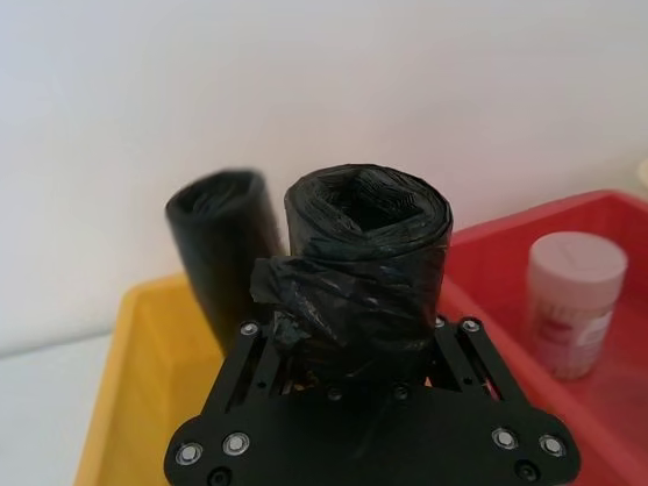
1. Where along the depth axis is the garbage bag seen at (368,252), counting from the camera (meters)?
0.109
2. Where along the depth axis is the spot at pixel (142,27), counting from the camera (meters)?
0.258
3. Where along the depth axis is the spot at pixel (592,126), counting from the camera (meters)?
0.406
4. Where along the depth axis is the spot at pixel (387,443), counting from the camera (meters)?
0.101
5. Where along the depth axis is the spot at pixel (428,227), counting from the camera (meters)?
0.116
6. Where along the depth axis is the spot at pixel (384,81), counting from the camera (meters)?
0.320
